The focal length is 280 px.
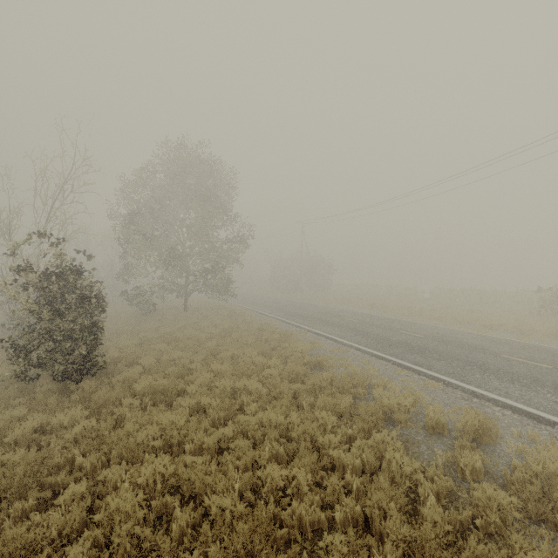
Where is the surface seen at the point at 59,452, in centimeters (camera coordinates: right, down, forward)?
(-444, 352, 565)

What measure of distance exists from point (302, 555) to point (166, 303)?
31.2 metres

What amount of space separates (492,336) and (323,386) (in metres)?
11.1

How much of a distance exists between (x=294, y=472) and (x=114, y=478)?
317cm

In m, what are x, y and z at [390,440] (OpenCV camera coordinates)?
(2.16, 3.14, 5.42)

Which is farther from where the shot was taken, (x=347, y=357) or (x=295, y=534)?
(x=347, y=357)

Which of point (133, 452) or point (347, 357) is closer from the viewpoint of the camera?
point (133, 452)

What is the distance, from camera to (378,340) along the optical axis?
44.7 ft

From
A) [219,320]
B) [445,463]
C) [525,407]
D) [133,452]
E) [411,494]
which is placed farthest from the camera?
[219,320]

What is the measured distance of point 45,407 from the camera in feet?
23.8

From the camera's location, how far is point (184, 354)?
1184 cm

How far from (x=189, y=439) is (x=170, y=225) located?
2042cm

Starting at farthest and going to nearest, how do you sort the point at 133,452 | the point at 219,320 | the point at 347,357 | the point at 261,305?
the point at 261,305 → the point at 219,320 → the point at 347,357 → the point at 133,452

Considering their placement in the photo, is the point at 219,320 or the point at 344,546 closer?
the point at 344,546

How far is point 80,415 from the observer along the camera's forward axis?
22.3 ft

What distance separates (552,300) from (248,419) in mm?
23124

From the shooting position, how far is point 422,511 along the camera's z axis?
405 centimetres

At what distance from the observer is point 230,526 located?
3.79 m

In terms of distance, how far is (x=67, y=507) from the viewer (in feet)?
13.8

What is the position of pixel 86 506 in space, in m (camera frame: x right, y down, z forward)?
(-3.04, 3.61, 4.42)

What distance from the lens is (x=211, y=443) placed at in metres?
5.74

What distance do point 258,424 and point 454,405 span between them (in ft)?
16.8
